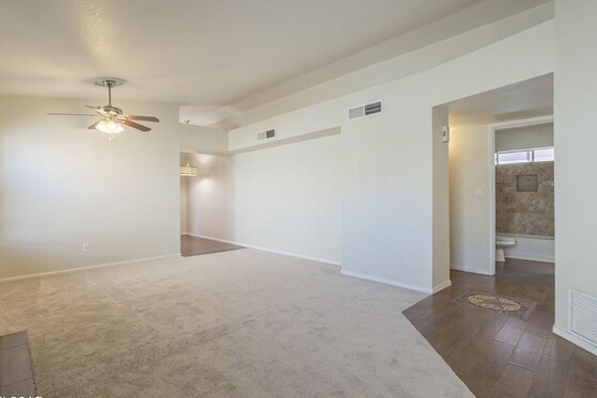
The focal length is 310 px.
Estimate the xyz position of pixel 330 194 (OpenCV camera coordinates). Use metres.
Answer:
(0.56, -0.08, 5.43)

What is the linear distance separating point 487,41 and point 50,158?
239 inches

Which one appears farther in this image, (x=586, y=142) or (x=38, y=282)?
(x=38, y=282)

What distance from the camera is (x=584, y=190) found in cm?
245

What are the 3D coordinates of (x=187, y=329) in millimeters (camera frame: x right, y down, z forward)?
(-1014, 1186, 2806)

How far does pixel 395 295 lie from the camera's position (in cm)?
377

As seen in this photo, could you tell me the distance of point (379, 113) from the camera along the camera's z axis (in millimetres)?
4222

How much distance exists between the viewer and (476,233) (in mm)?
4737

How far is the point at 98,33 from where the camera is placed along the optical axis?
286cm

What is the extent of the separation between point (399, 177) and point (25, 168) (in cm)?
546

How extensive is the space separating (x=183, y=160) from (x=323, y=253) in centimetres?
557

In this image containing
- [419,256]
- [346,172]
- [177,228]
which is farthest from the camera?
[177,228]

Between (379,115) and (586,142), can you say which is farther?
(379,115)

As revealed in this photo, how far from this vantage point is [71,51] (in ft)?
10.3

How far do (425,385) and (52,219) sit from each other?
5491 millimetres

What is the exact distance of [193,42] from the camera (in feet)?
10.5

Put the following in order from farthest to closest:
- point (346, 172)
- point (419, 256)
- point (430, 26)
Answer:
point (346, 172) → point (419, 256) → point (430, 26)

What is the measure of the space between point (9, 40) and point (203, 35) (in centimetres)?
179

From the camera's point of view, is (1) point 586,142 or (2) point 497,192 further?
(2) point 497,192

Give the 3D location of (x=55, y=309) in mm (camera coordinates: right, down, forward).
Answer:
(-2636, 1200, 3290)

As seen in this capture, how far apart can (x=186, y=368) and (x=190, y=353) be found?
21 cm

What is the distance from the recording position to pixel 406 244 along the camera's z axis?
4044 mm

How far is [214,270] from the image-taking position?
16.3 feet
